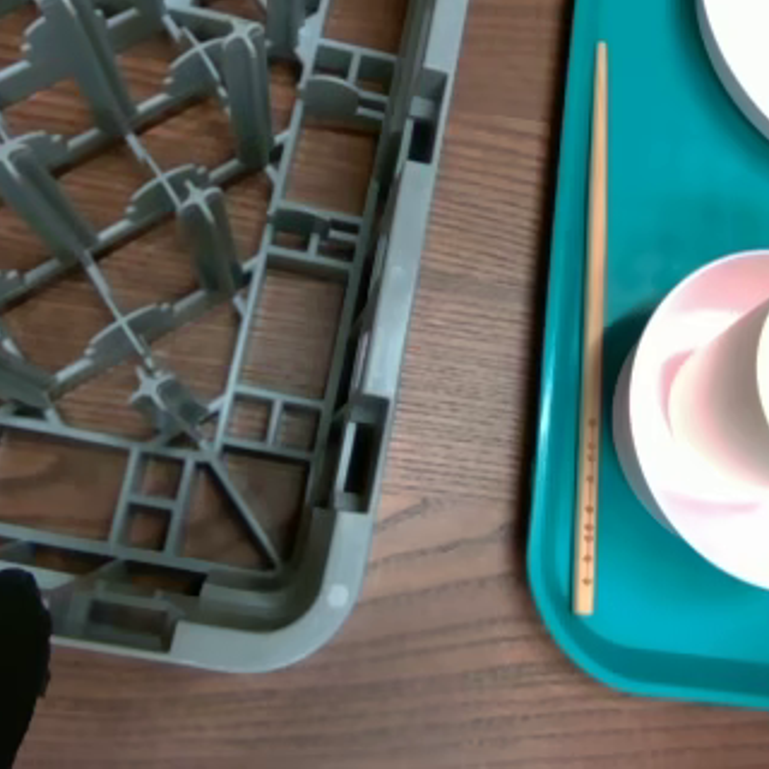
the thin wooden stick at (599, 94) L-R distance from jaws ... Right by 7.6 centimetres
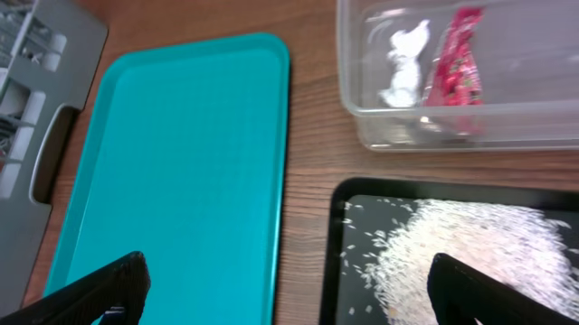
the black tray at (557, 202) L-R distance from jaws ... Right by 23.7 centimetres
